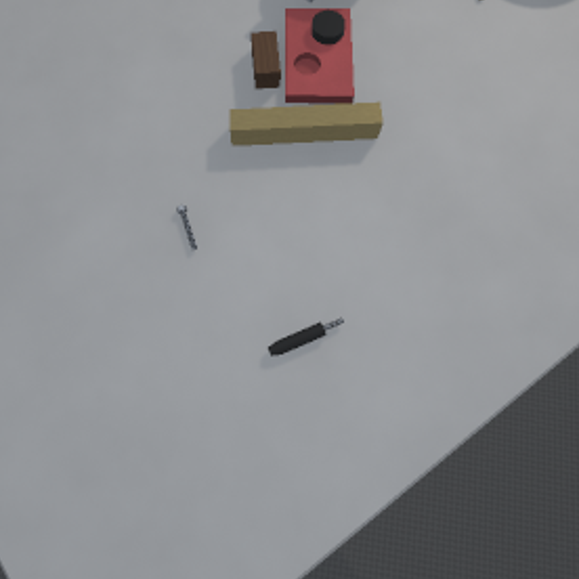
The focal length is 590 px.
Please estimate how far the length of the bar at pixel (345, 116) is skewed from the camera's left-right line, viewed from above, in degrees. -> 4
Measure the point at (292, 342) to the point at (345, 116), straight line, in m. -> 0.159
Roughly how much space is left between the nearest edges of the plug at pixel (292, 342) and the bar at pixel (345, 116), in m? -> 0.130
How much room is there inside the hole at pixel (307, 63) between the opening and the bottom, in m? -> 0.007
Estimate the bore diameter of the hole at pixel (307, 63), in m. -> 0.020
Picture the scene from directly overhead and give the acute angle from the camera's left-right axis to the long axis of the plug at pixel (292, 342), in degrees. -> 24
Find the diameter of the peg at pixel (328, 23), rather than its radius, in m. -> 0.025
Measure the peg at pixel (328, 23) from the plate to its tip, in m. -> 0.009
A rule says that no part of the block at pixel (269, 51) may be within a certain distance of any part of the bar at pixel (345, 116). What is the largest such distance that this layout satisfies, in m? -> 0.030
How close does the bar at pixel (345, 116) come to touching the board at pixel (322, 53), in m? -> 0.014
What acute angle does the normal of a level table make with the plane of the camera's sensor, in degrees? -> 74
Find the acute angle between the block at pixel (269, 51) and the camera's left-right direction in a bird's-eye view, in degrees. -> 84
